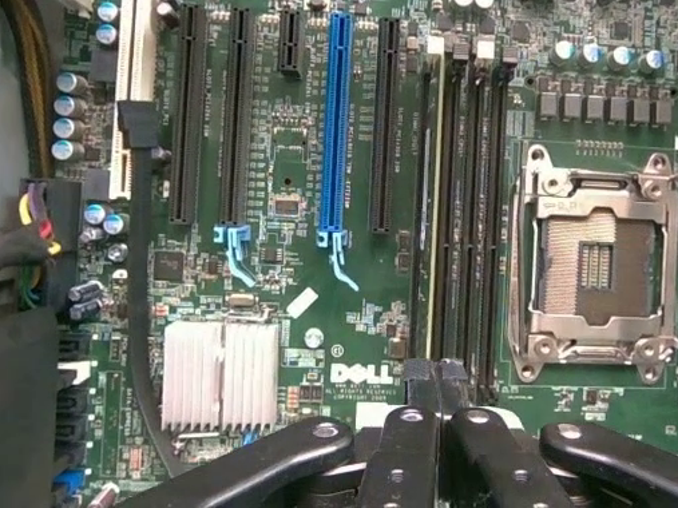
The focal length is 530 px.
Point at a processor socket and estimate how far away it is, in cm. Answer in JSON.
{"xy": [595, 233], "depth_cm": 23.0}
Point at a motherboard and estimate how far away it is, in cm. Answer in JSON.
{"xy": [425, 137], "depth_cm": 22.6}
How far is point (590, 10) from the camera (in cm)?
23.5
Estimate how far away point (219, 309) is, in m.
0.221
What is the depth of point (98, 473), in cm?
21.6
